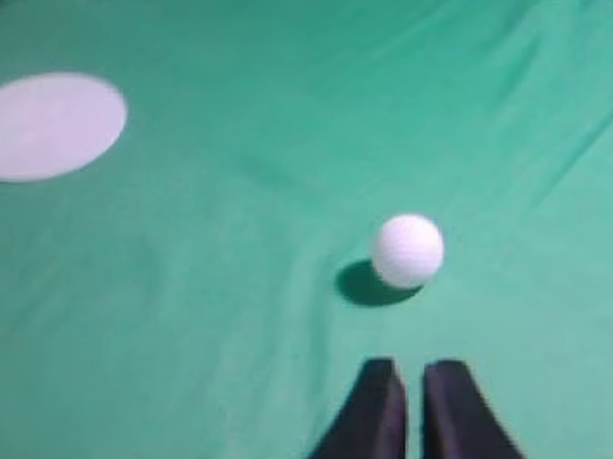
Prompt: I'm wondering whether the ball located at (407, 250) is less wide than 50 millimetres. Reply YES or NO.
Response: YES

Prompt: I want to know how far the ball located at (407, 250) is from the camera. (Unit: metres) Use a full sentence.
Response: The distance between the lens and the ball located at (407, 250) is 0.442 metres.

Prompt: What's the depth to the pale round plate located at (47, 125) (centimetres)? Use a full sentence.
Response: From the lens, the pale round plate located at (47, 125) is about 63.0 centimetres away.

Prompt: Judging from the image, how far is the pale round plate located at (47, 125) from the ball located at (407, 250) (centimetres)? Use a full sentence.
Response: The ball located at (407, 250) lies at a distance from the pale round plate located at (47, 125) of about 33.5 centimetres.

